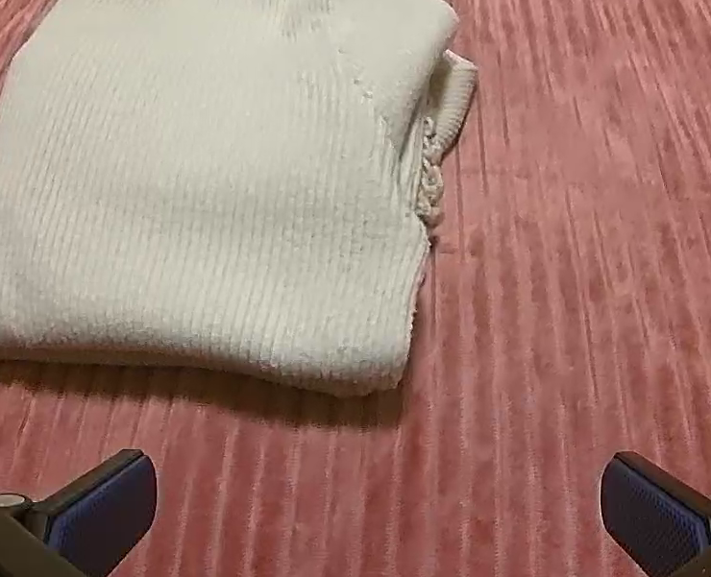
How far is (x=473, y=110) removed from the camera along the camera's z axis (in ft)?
1.124

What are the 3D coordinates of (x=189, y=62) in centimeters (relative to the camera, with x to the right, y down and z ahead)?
(-7.7, -10.4, 31.4)

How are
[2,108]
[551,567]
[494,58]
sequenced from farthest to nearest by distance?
1. [494,58]
2. [2,108]
3. [551,567]

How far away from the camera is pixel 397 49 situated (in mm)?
302

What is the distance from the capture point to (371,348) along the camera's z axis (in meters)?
0.231

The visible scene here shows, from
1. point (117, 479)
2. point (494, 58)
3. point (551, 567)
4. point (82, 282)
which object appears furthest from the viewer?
point (494, 58)

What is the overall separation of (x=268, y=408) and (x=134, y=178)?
102 millimetres

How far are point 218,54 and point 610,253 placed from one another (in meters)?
0.200

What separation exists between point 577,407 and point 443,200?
0.109 metres

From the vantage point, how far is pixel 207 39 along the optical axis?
331 millimetres

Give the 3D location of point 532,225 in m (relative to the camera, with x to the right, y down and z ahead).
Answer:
(0.076, -0.027, 0.300)

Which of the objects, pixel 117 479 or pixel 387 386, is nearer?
pixel 117 479

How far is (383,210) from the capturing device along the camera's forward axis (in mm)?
253

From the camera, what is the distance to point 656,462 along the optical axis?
23.8cm

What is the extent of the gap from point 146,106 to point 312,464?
0.163 metres

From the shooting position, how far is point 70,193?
10.45 inches

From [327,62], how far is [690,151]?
6.90 inches

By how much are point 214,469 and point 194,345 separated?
0.045 metres

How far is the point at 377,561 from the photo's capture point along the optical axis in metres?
0.225

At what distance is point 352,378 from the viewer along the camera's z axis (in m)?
0.236

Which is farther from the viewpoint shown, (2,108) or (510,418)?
(2,108)

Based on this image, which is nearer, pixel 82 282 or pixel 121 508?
pixel 121 508

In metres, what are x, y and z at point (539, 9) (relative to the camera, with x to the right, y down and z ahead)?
(0.104, -0.160, 0.379)
